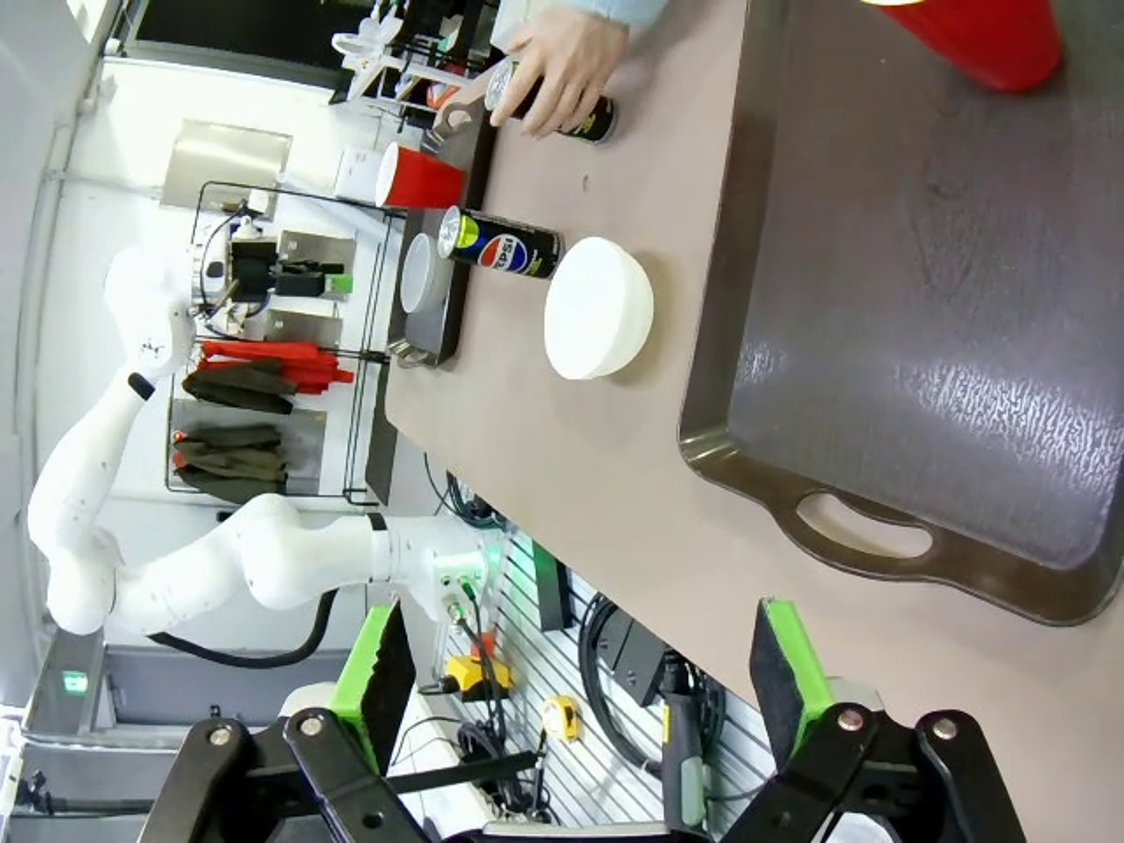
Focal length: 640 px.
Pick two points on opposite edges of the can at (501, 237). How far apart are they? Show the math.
True size ≈ 4.6 cm
Endpoints: (494, 267), (505, 221)
Apparent size = sqrt((505 - 494)^2 + (267 - 221)^2) = 47 px
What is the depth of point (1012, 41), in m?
0.19
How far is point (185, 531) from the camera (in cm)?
402.0
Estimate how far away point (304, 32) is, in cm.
340.2
